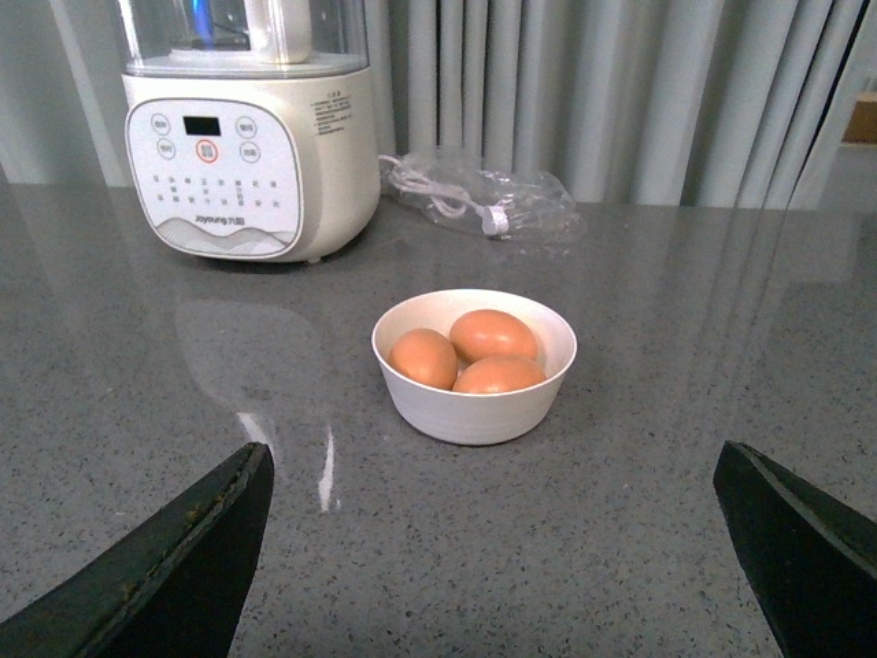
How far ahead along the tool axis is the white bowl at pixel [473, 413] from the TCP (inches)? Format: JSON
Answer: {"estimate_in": 5.9}
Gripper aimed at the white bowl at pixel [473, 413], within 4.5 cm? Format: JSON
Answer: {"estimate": false}
